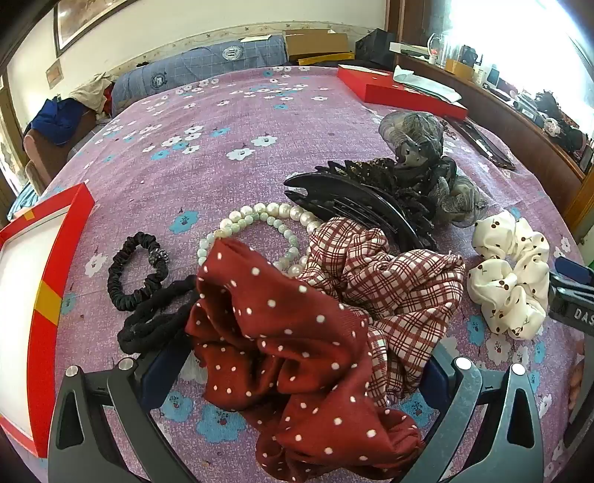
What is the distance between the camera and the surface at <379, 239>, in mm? approximately 98 millimeters
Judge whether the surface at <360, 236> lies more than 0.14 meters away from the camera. no
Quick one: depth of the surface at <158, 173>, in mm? approximately 198 millimeters
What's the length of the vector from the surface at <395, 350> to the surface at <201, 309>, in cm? approximately 7.1 centimeters
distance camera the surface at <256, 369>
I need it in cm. approximately 6.6 centimeters
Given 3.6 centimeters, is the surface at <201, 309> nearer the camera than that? no
